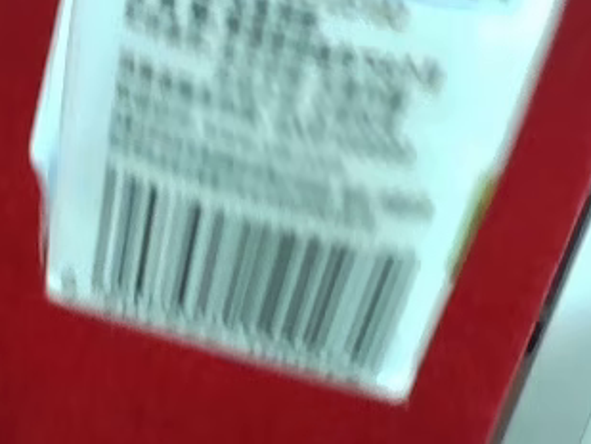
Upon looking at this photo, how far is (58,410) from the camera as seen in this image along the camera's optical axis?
0.347 m

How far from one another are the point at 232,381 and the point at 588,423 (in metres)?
0.279

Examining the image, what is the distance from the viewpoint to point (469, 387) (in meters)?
0.368

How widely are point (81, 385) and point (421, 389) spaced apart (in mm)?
104

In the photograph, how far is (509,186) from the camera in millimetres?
374

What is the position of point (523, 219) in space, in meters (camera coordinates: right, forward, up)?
(0.072, 0.375, 0.001)

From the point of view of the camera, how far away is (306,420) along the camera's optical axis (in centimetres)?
35.9

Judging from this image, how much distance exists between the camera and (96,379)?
350 mm

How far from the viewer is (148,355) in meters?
0.352

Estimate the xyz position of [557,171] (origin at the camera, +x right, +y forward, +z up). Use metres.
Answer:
(0.084, 0.378, 0.016)

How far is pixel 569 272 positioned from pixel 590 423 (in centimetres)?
7.3

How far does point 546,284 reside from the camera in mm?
377

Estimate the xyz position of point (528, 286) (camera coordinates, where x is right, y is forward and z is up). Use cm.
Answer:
(7.3, 37.5, -2.0)

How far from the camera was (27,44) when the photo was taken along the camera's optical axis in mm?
351

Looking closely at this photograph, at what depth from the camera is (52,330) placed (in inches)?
13.71
